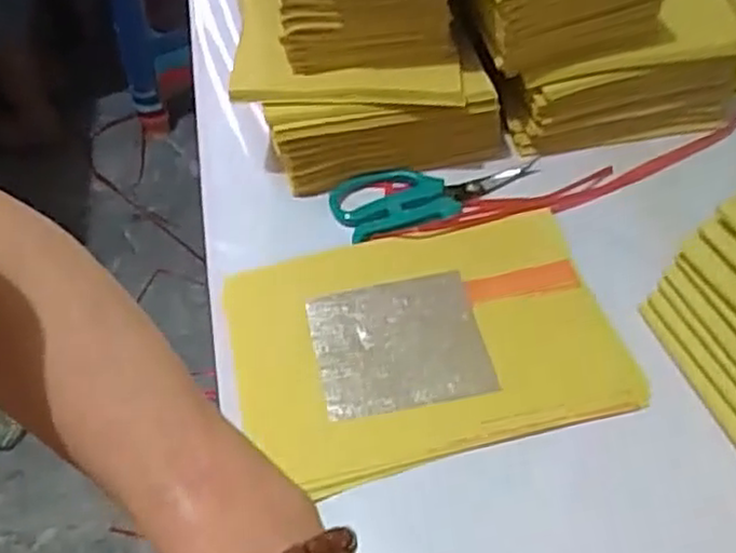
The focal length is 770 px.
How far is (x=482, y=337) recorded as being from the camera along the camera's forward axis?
48.6cm

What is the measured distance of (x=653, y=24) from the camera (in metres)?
0.542

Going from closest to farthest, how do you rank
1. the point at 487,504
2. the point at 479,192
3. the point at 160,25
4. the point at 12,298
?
the point at 12,298, the point at 487,504, the point at 479,192, the point at 160,25

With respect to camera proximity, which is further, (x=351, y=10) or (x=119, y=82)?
(x=119, y=82)

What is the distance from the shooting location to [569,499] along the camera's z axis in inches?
16.33

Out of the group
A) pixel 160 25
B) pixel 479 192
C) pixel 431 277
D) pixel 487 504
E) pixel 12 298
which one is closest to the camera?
pixel 12 298

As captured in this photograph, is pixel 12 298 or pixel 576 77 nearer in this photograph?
pixel 12 298

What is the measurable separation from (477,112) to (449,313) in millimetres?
153

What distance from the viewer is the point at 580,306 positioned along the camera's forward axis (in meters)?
0.496

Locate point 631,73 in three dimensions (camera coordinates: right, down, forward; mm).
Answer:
(190, -145, 555)

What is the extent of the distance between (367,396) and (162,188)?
1.613 m

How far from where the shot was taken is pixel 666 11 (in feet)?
1.833

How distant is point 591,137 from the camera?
0.586m

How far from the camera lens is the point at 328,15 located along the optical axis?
20.25 inches

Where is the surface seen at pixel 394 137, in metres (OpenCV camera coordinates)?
(0.019, -0.099, 0.549)

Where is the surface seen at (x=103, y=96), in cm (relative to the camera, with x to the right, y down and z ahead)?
(-69.5, -47.1, 202.5)

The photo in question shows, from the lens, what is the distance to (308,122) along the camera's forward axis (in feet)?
1.737

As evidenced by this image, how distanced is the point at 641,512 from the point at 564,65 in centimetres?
31.1

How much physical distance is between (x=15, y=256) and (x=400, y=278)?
263 millimetres

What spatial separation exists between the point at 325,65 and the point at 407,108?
0.220 feet

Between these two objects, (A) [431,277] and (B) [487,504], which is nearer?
(B) [487,504]

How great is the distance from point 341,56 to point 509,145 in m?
0.153

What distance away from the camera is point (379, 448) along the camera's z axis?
0.437 metres
